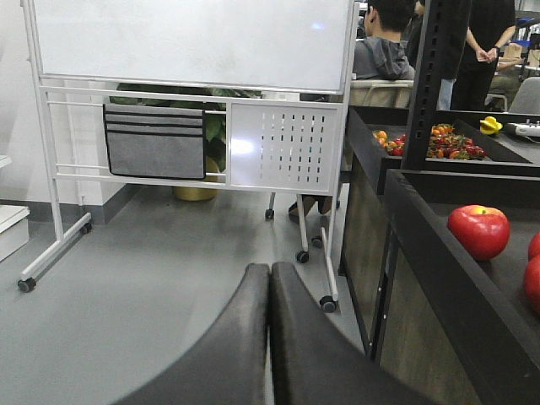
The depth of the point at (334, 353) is 72 millimetres.
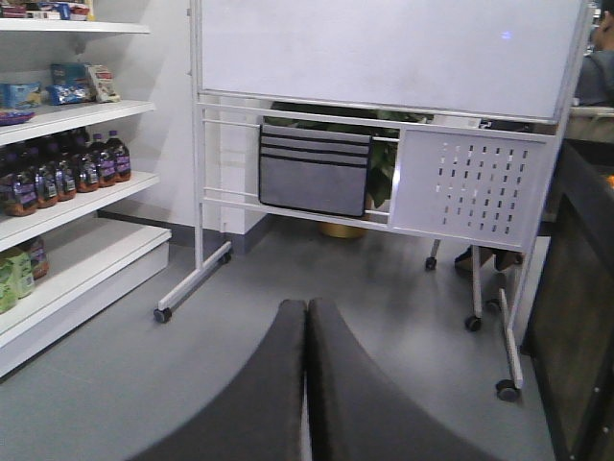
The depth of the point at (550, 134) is 1438 millimetres.
